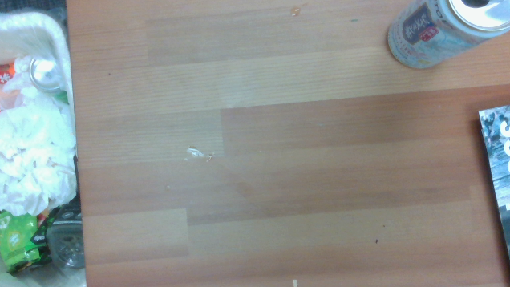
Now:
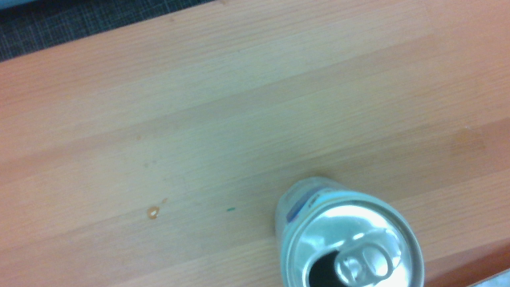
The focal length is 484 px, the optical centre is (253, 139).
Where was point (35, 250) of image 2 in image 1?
[203, 21]
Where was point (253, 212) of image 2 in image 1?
[371, 25]
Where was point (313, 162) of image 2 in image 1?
out of view
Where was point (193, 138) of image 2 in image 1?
out of view
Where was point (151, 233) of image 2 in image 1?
[291, 26]
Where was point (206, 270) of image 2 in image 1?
[327, 61]
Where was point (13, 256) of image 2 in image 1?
[186, 23]
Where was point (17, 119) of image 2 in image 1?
out of view
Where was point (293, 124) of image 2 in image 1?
out of view
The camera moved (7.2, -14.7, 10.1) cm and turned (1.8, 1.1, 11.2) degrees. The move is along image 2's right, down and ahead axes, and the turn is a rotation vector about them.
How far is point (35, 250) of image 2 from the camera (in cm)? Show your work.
In image 1: (203, 21)
Lens distortion: small
Without the rotation = (203, 21) rotated by (-1.8, -1.1, -11.2) degrees = (174, 49)
Disparity in y = 49 - 250 = -201 px
Pixels from centre = 49 - 139 = -90 px
Depth = (focal length * move down - pixels from centre * move ahead) / disparity = (484 * (-14.7) - (-90) * 10.1) / (-201) = (-7114.8 - (-909)) / (-201) = -6205.8 / (-201) = 30.9 cm
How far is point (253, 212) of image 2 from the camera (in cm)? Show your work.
In image 1: (371, 25)
Lens distortion: small
Without the rotation = (371, 25) rotated by (-1.8, -1.1, -11.2) degrees = (338, 22)
Disparity in y = 22 - 212 = -190 px
Pixels from centre = 22 - 139 = -117 px
Depth = (focal length * move down - pixels from centre * move ahead) / disparity = (484 * (-14.7) - (-117) * 10.1) / (-190) = (-7114.8 - (-1181.7)) / (-190) = -5933.1 / (-190) = 31.2 cm
